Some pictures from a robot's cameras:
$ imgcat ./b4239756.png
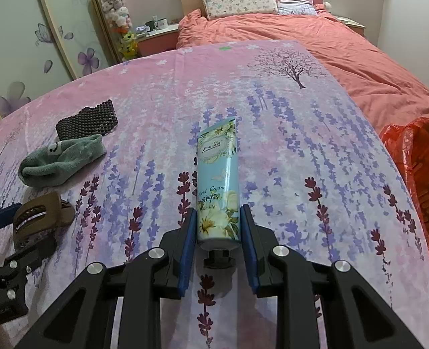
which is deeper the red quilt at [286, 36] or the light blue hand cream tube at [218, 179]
The red quilt

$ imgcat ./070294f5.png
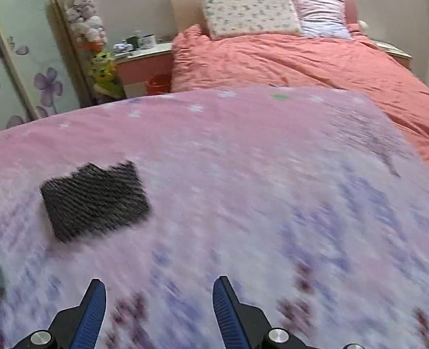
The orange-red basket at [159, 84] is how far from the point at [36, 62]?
85 cm

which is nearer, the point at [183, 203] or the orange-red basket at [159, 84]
The point at [183, 203]

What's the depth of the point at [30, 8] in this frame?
128 cm

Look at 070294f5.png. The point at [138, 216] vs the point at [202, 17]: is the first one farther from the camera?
Nope

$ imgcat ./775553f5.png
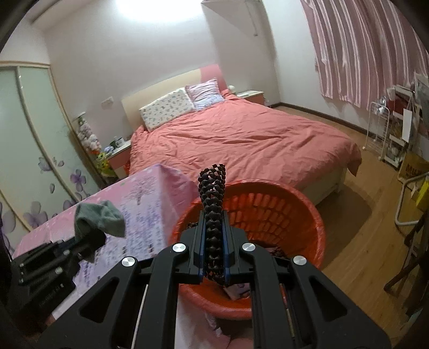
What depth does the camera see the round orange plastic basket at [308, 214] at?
25 cm

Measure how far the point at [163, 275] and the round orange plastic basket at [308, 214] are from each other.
27 cm

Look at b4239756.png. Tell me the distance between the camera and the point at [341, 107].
18 cm

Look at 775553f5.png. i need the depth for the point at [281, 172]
69 cm

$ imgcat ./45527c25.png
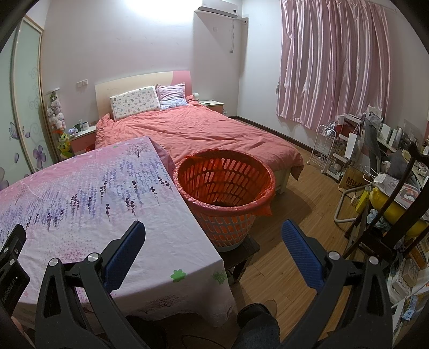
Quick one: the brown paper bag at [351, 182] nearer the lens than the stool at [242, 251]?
Nope

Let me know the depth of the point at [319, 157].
198 cm

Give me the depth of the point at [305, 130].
222 cm

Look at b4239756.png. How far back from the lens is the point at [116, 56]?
185 cm

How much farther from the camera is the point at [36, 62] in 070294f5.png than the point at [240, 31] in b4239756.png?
24 cm

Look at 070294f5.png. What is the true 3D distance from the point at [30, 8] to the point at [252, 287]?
205 cm

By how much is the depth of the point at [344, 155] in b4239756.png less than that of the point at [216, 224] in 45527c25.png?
23 cm

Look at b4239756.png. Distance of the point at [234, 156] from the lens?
14 cm

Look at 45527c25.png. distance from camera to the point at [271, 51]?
210 cm

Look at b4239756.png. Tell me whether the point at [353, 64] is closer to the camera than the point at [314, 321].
Nope

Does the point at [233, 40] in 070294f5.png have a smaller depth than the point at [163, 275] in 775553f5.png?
Nope

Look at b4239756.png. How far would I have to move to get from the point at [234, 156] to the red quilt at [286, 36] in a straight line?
135 cm

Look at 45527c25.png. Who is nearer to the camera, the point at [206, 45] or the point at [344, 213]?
The point at [344, 213]

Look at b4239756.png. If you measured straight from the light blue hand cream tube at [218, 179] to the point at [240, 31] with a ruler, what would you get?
142 cm

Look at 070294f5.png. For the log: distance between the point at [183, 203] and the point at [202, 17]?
197 cm

